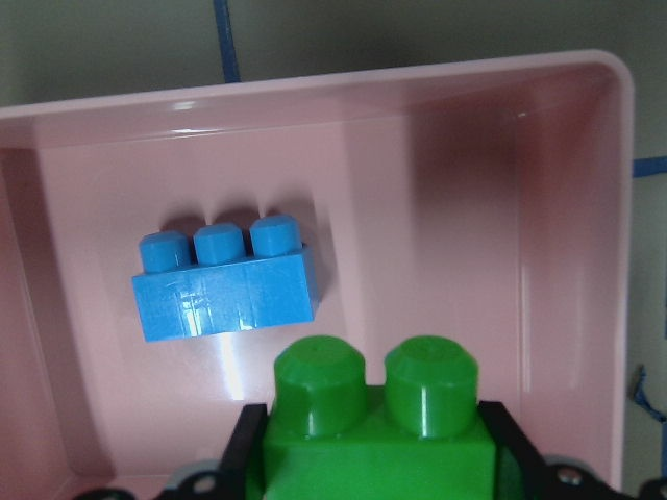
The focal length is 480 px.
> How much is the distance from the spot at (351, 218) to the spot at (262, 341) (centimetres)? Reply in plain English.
The real-world distance between the spot at (351, 218) and the spot at (262, 341) is approximately 9.5 centimetres.
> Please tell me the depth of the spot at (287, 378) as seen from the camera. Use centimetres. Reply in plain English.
The camera sees the spot at (287, 378) at a depth of 13.0 centimetres.
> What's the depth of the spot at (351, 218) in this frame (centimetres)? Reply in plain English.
Seen from the camera, the spot at (351, 218) lies at a depth of 27.9 centimetres.
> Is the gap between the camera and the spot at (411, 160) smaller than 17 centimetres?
No
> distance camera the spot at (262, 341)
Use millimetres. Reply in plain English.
Relative to the camera, the spot at (262, 341) sits at a depth of 299 millimetres.
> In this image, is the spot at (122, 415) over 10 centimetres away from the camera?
Yes
